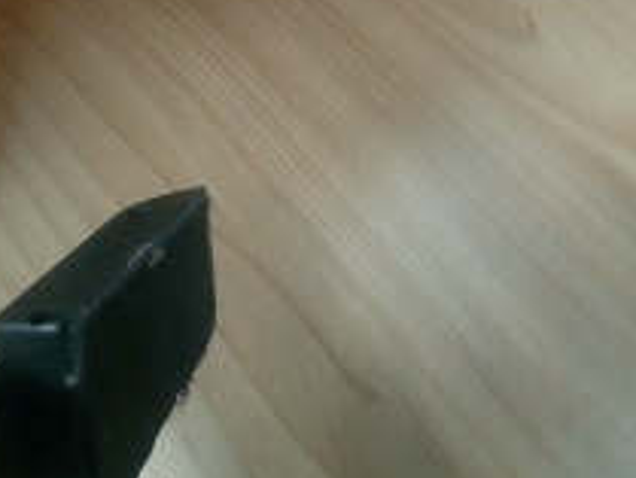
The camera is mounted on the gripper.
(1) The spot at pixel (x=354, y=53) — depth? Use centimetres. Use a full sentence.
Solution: The distance from the camera to the spot at pixel (x=354, y=53) comes out to 17.1 cm.
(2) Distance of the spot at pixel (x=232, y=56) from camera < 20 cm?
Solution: yep
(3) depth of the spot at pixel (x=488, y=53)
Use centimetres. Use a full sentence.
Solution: The estimated depth of the spot at pixel (x=488, y=53) from the camera is 17.0 cm.
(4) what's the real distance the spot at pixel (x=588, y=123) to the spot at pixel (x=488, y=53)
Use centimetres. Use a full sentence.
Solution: Measured point to point, the spot at pixel (x=588, y=123) and the spot at pixel (x=488, y=53) are 3.3 cm apart.
